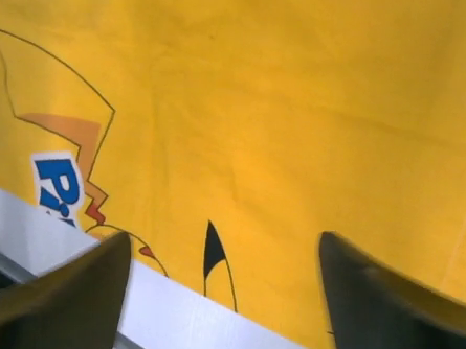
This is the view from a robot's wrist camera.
what's the forward distance to the cloth seen at 224,96 from the fingertips along the approach axis
Tell me briefly. Around 0.159 m forward.
